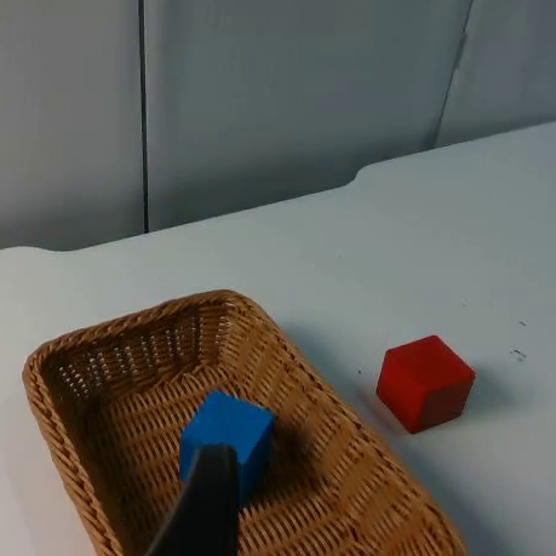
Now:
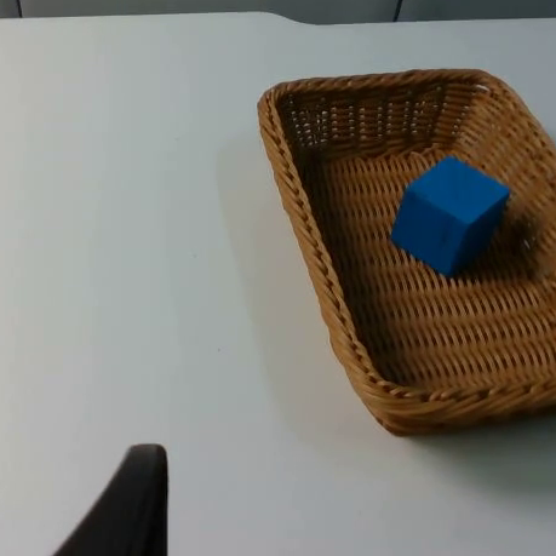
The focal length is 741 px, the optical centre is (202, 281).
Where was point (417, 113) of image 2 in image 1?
[179, 338]
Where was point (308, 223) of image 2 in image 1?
[92, 506]
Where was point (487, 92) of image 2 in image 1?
[235, 309]
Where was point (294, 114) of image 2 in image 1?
[63, 369]
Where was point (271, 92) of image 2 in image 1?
[34, 358]
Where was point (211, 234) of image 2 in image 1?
out of view
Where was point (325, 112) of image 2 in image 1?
[92, 359]
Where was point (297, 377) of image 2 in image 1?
out of view
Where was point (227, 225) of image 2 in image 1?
[15, 505]
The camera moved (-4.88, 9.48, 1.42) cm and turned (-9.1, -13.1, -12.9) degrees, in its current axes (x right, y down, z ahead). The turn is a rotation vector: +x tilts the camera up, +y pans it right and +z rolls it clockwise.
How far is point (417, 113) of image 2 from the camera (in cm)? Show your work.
In image 1: (179, 338)
Lens distortion: small
Without the rotation = (179, 338) rotated by (9.1, 13.1, 12.9) degrees = (350, 233)
Parallax in y = 233 - 113 = 120 px
Pixels from centre = 233 - 281 = -48 px
Depth = (focal length * move down - pixels from centre * move ahead) / parallax = (741 * 9.48 - (-48) * 1.42) / 120 = (7024.68 - (-68.16)) / 120 = 7092.84 / 120 = 59.1 cm
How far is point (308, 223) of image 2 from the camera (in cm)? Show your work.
In image 1: (92, 506)
Lens distortion: small
Without the rotation = (92, 506) rotated by (9.1, 13.1, 12.9) degrees = (230, 371)
Parallax in y = 371 - 223 = 148 px
Pixels from centre = 371 - 281 = 90 px
Depth = (focal length * move down - pixels from centre * move ahead) / parallax = (741 * 9.48 - 90 * 1.42) / 148 = (7024.68 - 127.8) / 148 = 6896.88 / 148 = 46.6 cm
